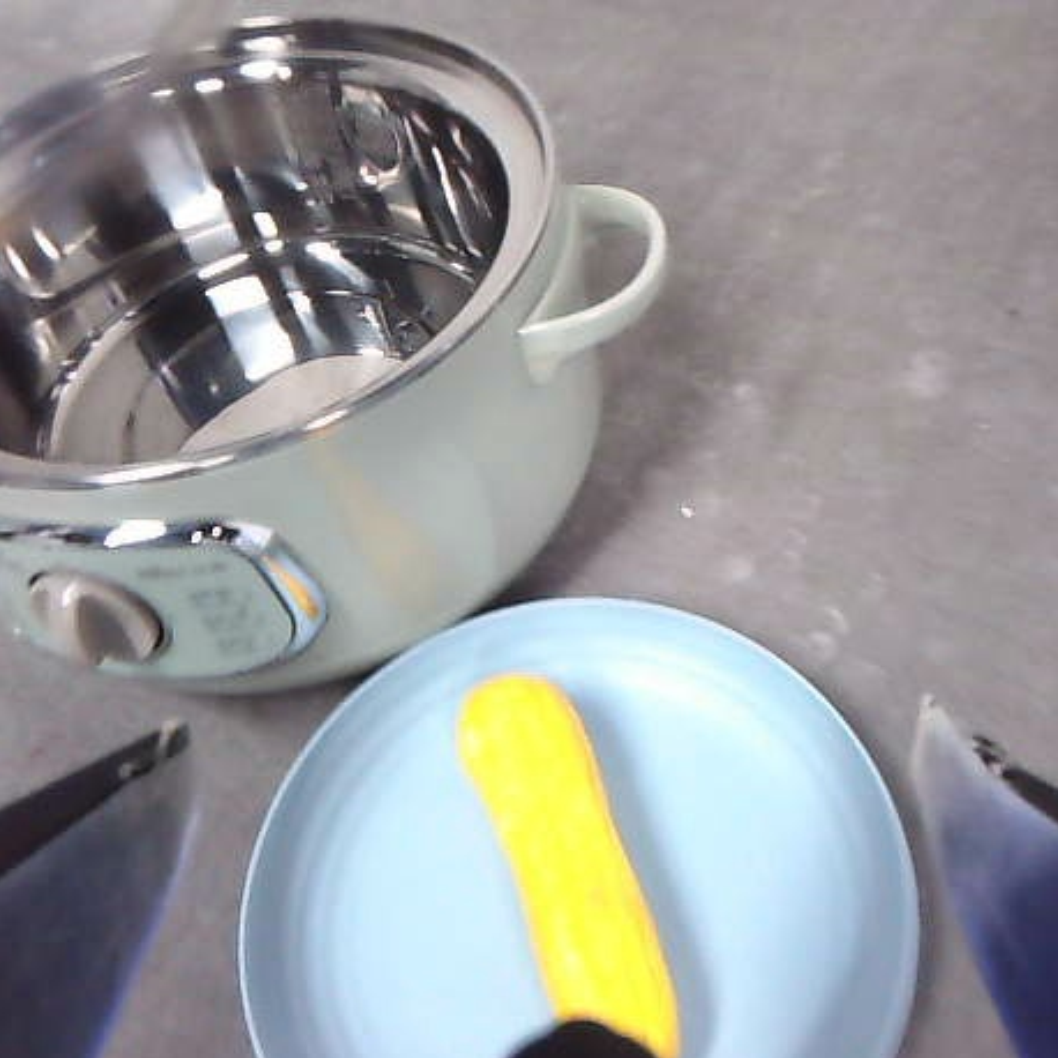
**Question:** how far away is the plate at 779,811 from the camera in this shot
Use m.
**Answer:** 0.335 meters

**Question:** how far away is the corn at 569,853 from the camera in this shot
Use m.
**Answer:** 0.302 meters

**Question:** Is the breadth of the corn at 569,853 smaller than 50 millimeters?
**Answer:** yes

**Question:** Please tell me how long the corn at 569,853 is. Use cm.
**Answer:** 11.2 centimeters

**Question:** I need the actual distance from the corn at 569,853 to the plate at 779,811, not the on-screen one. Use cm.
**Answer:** 7.6 centimeters

